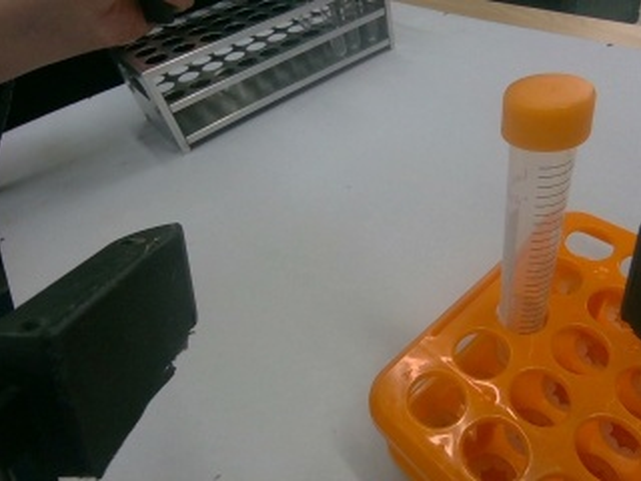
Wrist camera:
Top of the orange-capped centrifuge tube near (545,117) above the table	130 millimetres.
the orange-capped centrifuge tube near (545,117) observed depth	98 millimetres.
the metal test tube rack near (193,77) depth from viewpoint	354 millimetres.
